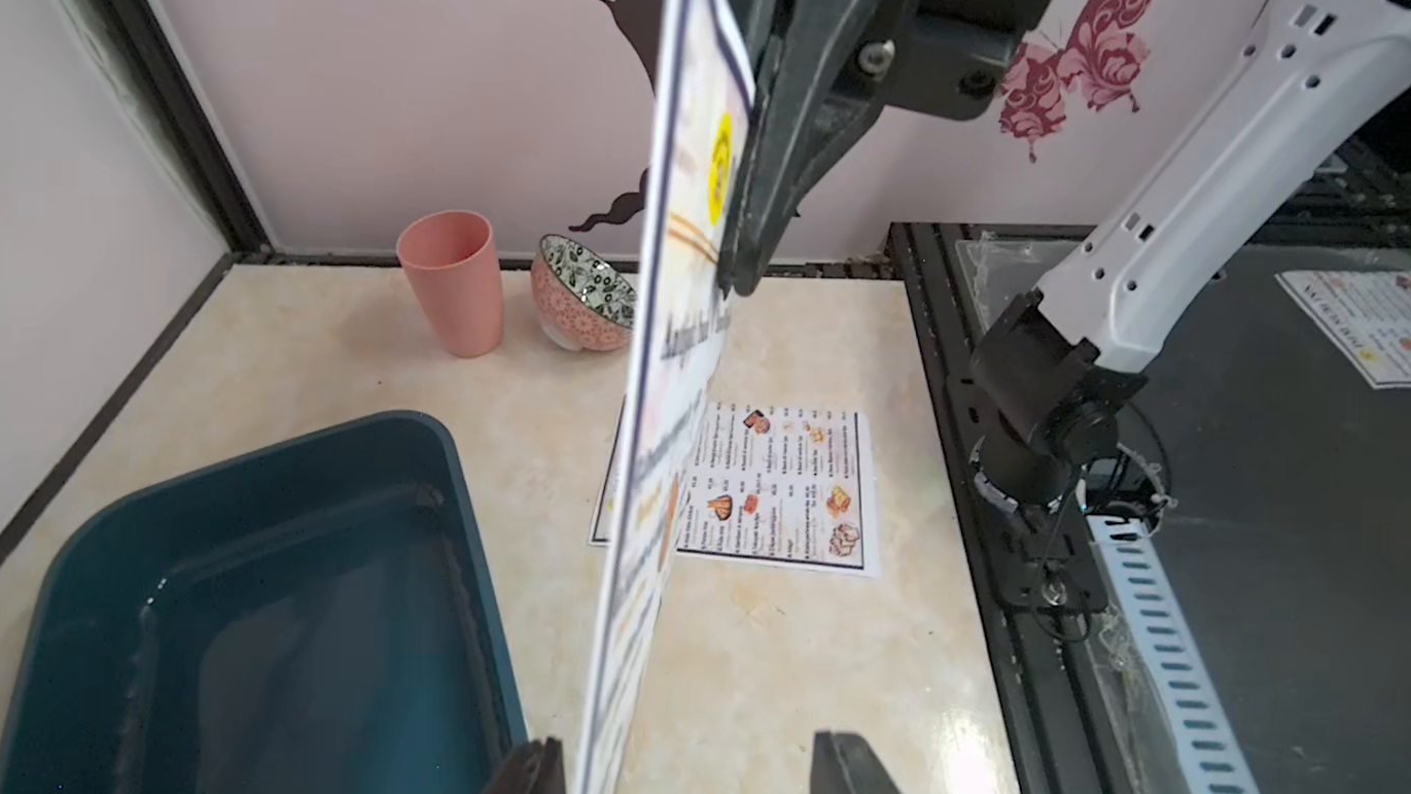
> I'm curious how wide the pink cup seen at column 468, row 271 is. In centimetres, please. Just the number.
7.2
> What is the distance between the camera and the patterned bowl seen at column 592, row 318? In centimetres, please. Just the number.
57.8
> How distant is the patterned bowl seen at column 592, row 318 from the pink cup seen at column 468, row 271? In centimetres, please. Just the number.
10.9
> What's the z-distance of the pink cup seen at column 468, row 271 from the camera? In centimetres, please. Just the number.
57.6
